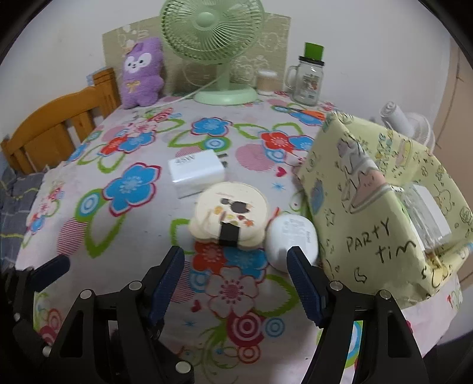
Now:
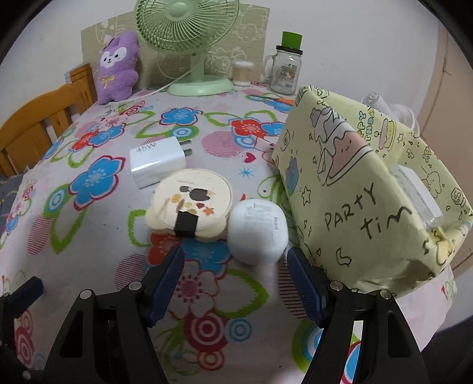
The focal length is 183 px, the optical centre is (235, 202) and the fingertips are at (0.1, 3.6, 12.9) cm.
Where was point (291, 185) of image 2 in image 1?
[316, 205]
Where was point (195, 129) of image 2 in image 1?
[227, 141]
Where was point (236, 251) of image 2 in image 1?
[273, 259]
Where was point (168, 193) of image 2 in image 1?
[210, 205]
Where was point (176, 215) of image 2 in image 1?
[220, 226]
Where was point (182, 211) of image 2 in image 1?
[225, 223]
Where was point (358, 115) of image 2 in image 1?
[378, 137]
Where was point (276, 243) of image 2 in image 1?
[309, 253]
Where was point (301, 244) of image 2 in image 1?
[323, 259]
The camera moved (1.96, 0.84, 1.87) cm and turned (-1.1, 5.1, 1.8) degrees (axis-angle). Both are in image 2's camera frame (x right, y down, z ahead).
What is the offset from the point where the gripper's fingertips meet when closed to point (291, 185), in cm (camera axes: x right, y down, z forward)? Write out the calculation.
In image 1: (316, 205)
Lens distortion: too large to triangulate
Estimated depth ~ 14.4 cm
Right of the camera ~ 4.6 cm
Down from the camera ~ -1.4 cm
Offset = (right, down, depth) - fingertips = (4.6, -1.4, 14.4) - (0.1, 3.6, 12.9) = (4.5, -5.0, 1.5) cm
Between the fingers? no
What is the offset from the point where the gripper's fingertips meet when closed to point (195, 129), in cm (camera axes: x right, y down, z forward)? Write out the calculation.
In image 1: (227, 141)
Lens distortion: too large to triangulate
Estimated depth ~ 24.9 cm
Right of the camera ~ -5.8 cm
Down from the camera ~ -10.7 cm
Offset = (right, down, depth) - fingertips = (-5.8, -10.7, 24.9) - (0.1, 3.6, 12.9) = (-5.9, -14.3, 12.0) cm
Between the fingers? no
